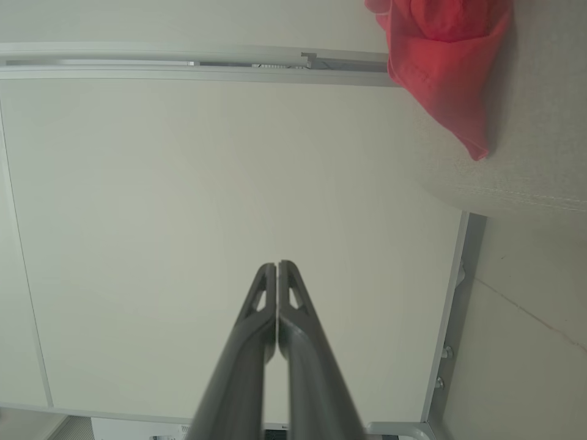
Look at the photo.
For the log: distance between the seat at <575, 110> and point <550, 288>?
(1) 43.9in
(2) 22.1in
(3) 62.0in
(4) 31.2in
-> (2) 22.1in
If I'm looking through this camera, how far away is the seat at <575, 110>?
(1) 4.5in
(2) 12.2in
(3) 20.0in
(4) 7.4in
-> (4) 7.4in
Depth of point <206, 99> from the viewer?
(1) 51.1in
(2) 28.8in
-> (2) 28.8in
